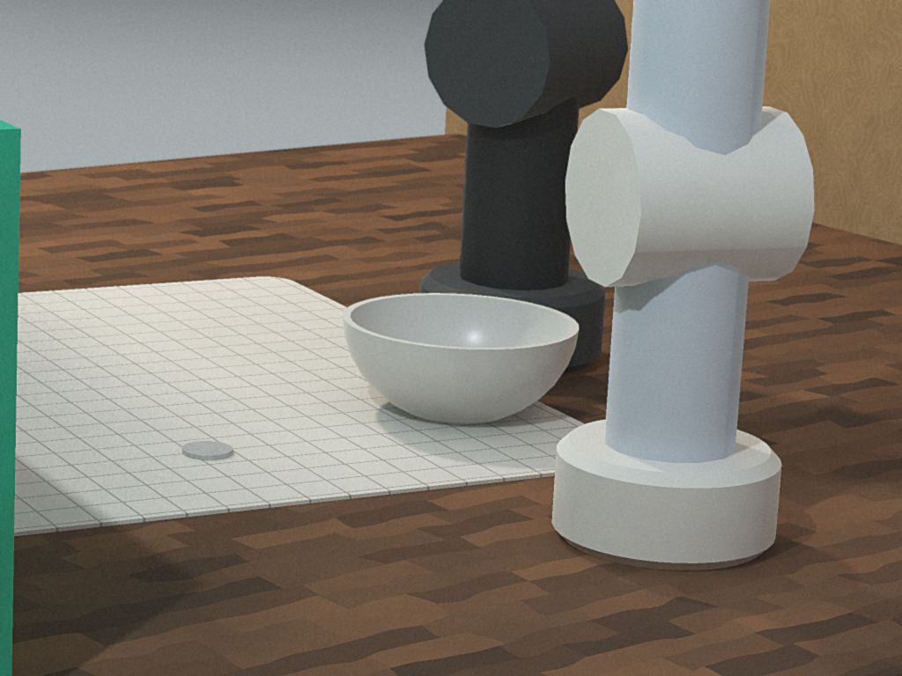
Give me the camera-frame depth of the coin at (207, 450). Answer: 1083 millimeters or so.
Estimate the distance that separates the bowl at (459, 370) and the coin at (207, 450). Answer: Looks like 106 millimeters.
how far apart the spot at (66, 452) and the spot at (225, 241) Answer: 405 millimeters
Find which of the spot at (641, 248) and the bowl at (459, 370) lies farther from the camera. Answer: That's the bowl at (459, 370).
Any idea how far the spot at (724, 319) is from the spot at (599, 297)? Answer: Close to 263 millimeters.
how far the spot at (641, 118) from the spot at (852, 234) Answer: That's roughly 632 millimeters.
